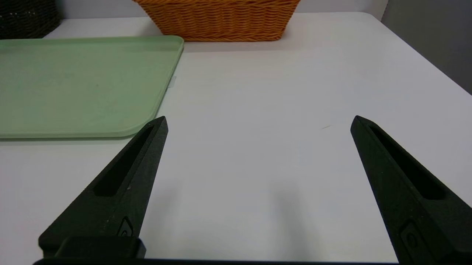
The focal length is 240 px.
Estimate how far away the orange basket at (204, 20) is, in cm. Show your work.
Actual size ~ 23.7 cm
Edges: (153, 20), (288, 20)
Size in the image = 288 - 153 = 135 px
Distance from the camera = focal length * actual size / size in the image = 240 * 23.7 / 135 = 42.1 cm
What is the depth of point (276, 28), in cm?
42.1
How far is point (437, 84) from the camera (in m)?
0.327
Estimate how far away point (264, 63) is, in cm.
38.4
